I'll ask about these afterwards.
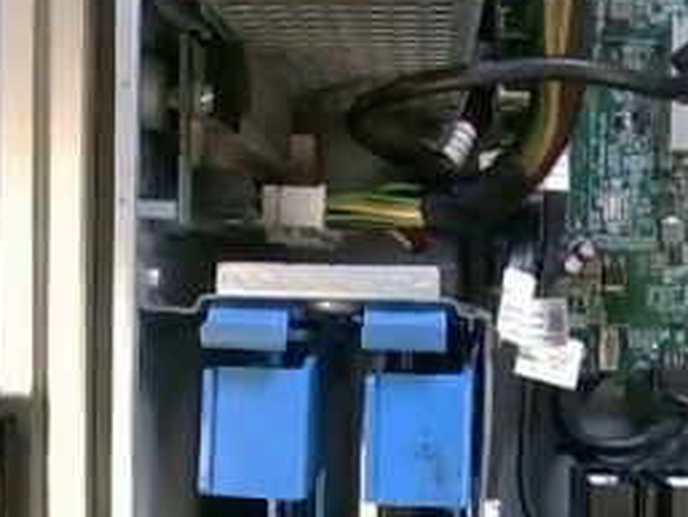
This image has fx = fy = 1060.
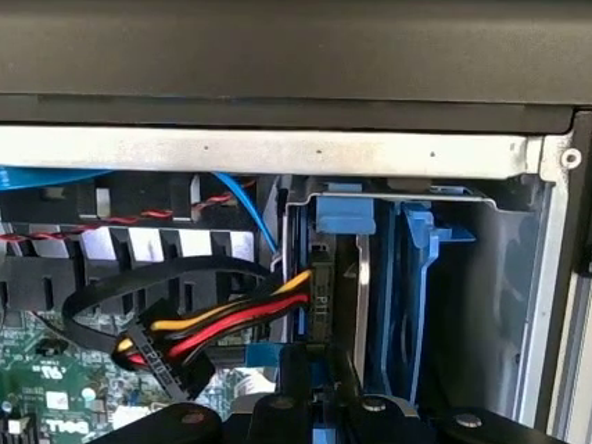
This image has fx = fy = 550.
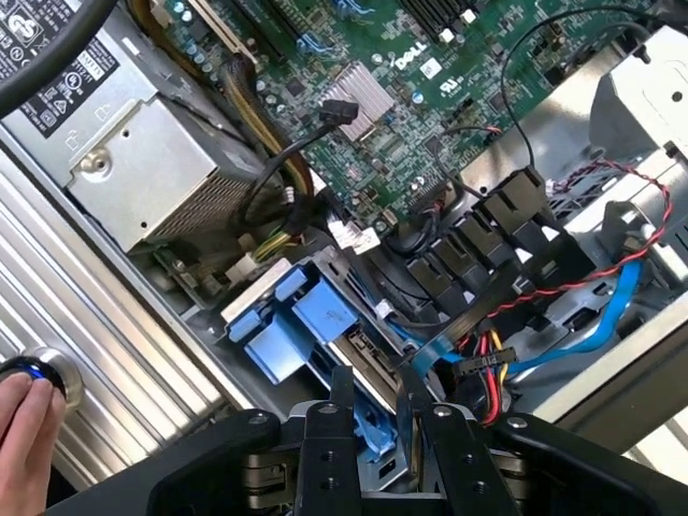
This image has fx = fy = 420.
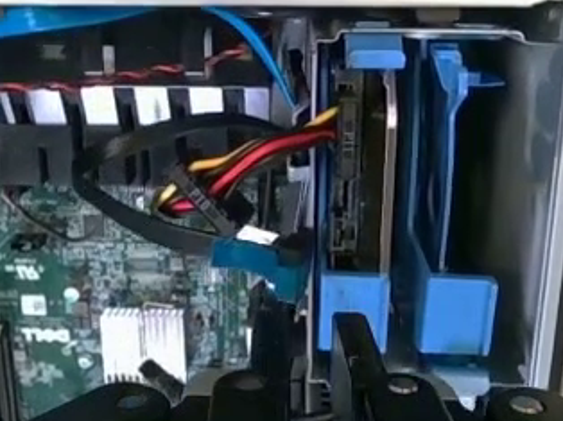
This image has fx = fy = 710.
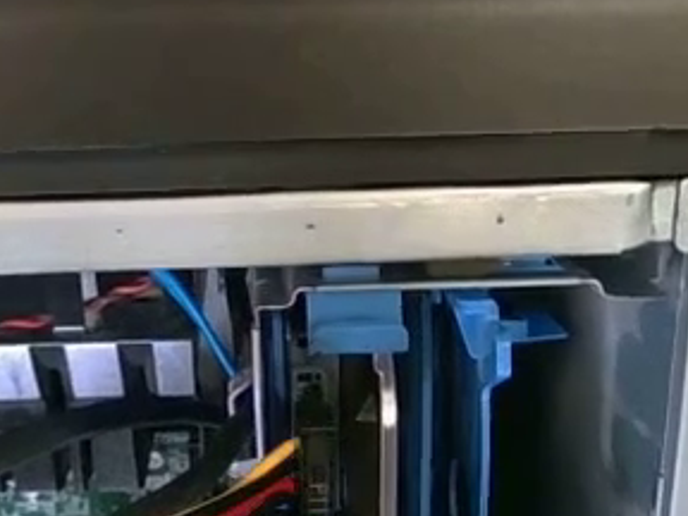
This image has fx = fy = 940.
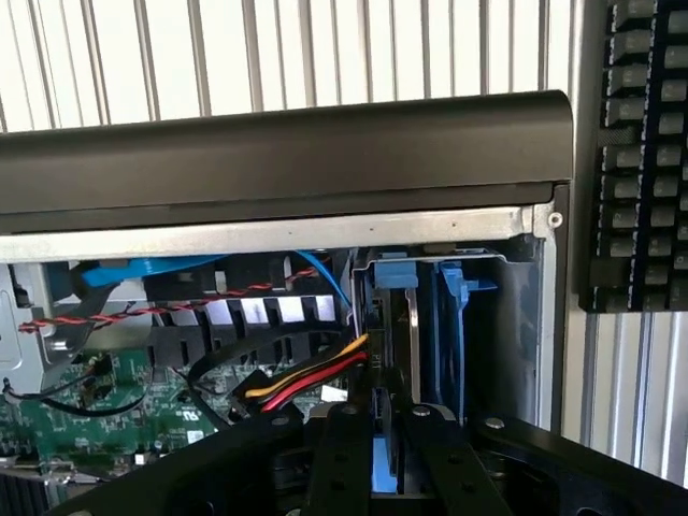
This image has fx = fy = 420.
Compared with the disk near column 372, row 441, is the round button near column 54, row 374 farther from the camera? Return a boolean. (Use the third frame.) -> true
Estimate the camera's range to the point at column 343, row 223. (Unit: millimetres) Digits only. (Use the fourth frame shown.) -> 221
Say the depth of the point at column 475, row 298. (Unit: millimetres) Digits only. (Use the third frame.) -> 186
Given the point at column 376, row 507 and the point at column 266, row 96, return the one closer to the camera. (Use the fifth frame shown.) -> point at column 266, row 96
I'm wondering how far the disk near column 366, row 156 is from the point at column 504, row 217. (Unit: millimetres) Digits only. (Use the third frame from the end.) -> 66
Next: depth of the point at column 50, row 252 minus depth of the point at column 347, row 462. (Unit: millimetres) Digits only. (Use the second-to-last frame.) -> -34
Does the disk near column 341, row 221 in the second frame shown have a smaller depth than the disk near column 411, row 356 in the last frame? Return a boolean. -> true
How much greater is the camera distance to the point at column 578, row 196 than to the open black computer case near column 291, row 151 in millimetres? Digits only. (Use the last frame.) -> 151
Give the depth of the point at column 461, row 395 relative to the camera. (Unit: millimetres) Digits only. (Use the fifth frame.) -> 201
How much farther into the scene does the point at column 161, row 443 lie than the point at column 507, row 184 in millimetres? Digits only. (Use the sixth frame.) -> 202
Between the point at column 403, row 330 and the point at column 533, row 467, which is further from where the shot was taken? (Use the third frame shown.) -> point at column 403, row 330
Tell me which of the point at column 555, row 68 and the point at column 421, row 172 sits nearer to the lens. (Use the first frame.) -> point at column 555, row 68
